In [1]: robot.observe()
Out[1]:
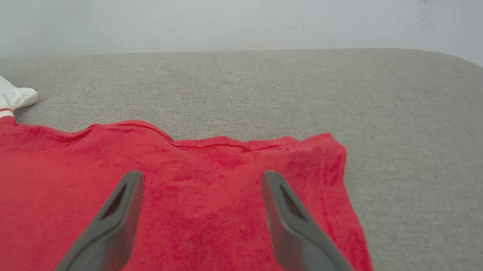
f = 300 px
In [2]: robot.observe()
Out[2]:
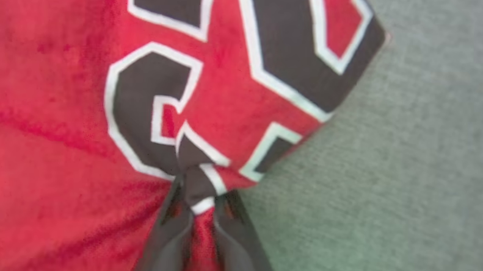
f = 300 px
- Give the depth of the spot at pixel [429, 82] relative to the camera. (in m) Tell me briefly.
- Depth: 0.101 m.
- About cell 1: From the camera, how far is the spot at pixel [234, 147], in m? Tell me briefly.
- Somewhere near 0.227 m.
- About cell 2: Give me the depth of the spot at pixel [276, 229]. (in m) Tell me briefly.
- Somewhere near 0.094 m.
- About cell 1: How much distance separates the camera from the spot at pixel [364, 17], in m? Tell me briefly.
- Somewhere near 0.552 m.
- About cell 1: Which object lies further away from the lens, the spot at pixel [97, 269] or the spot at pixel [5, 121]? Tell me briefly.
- The spot at pixel [5, 121] is further away.
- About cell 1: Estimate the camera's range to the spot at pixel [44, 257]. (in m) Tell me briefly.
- Around 0.154 m.
